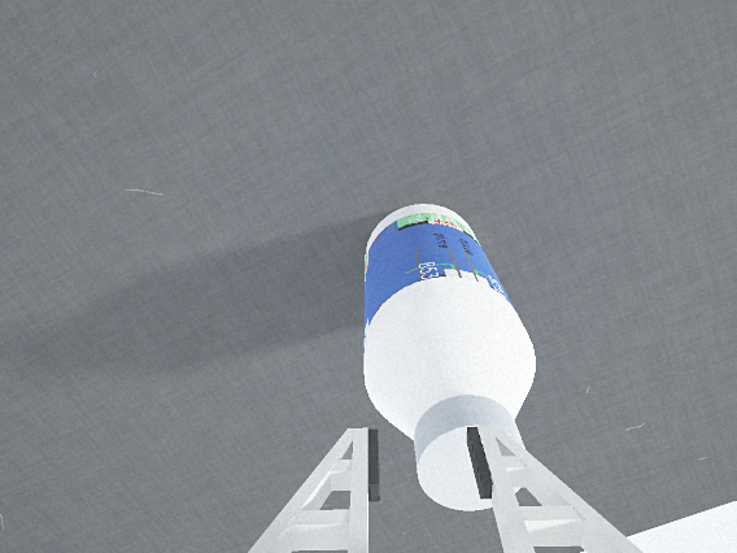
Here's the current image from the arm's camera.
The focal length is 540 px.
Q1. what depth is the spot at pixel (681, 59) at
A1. 0.244 m or so.

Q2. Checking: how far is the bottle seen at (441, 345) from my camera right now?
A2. About 0.165 m from the camera.

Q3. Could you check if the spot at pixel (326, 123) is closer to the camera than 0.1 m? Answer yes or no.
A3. No.

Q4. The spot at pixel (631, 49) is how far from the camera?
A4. 0.243 m.

